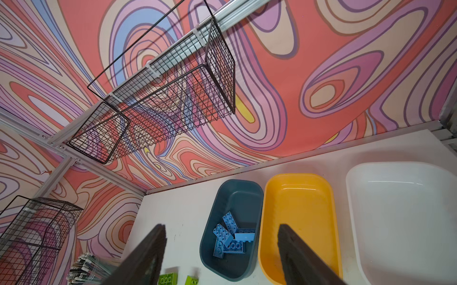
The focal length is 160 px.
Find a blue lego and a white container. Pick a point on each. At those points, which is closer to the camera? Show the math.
Blue lego: pixel (226, 238), depth ~ 46.5 cm
White container: pixel (402, 196), depth ~ 35.4 cm
Depths: 35.4 < 46.5
Closer to the camera: white container
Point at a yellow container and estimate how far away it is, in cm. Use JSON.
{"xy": [299, 203], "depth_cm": 45.3}
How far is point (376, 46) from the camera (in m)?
0.325
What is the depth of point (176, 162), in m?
0.703
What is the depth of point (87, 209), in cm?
70.8
